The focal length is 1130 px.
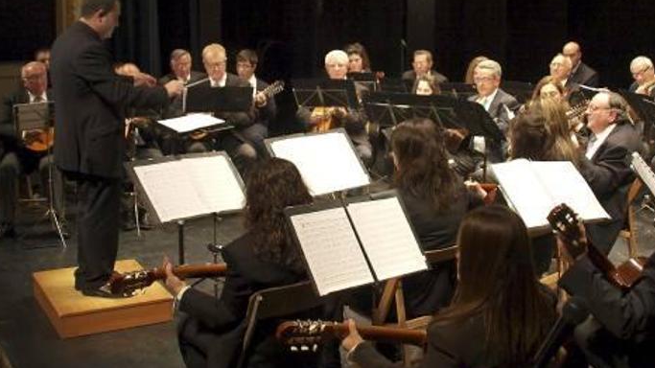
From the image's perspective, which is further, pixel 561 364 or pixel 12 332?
pixel 12 332

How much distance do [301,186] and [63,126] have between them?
1.83 meters

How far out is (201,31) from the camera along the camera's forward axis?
1221cm

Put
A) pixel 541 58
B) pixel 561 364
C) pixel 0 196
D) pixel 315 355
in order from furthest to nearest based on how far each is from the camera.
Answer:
pixel 541 58 → pixel 0 196 → pixel 315 355 → pixel 561 364

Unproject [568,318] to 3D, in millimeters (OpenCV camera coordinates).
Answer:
(635, 355, 2958)

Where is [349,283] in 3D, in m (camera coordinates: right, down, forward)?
(0.08, 0.34, 3.89)

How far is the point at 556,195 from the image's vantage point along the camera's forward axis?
4.97 meters

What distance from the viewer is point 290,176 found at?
13.6 ft

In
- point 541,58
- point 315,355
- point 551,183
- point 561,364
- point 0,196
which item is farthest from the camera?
point 541,58

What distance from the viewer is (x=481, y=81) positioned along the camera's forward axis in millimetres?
7983

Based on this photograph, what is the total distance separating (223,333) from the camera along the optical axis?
13.3 feet

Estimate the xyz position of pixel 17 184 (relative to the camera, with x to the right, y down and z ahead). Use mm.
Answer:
(-2078, 3, 7608)

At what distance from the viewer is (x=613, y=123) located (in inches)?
244

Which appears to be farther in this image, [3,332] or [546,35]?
[546,35]

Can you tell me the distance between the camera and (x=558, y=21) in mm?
12398

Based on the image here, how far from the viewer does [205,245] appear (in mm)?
7406

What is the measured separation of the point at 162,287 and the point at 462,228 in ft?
10.0

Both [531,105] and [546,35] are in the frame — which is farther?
[546,35]

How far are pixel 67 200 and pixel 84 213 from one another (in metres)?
3.03

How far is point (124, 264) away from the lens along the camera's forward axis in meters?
6.18

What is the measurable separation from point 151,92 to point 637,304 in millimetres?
2802

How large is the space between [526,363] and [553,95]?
10.8ft

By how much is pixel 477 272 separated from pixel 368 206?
44.1 inches
